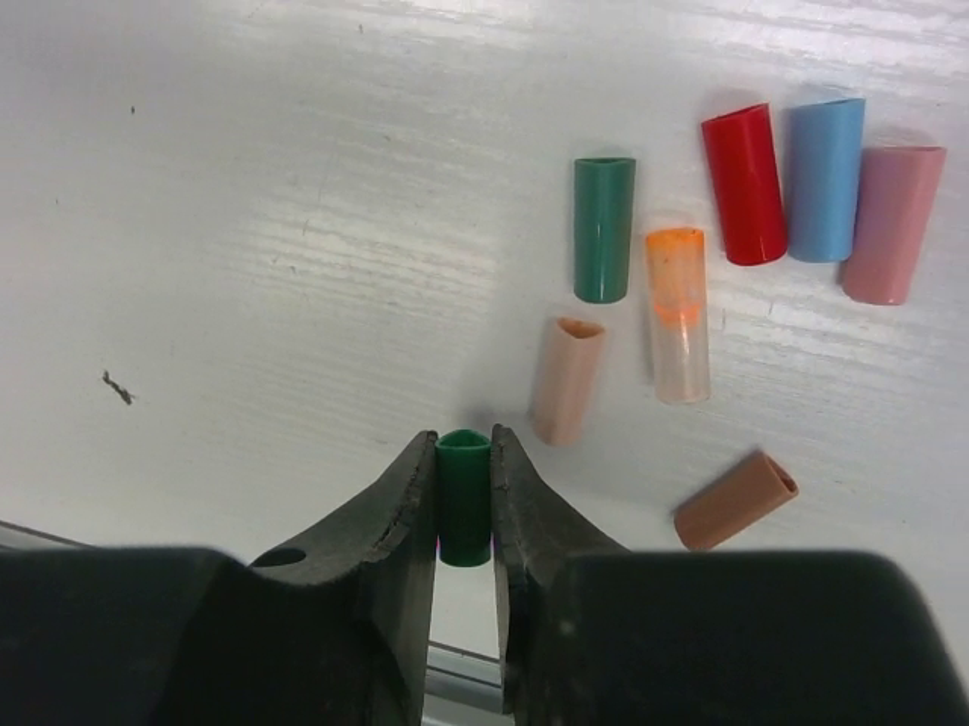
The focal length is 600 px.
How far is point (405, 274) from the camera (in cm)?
14.8
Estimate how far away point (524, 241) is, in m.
0.14
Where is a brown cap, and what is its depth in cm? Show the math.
Position in the image: (754, 487)
Edges: (678, 535), (782, 469)
Apparent size = √((782 − 678)² + (535 − 469)²) = 123 px
True size ≈ 3.2 cm
Depth = focal length × true size / apparent size = 600 × 3.2 / 123 = 15.6 cm
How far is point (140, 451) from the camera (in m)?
0.19
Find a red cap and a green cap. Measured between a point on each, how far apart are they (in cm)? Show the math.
Red cap: pixel (738, 139), depth ≈ 11.6 cm
Green cap: pixel (603, 180), depth ≈ 12.3 cm
Offset across the image ≈ 2.6 cm
Depth offset = 12.3 − 11.6 = 0.7 cm
Total distance = √(offset across the image² + depth offset²) = √(2.6² + 0.7²) = 2.7 cm
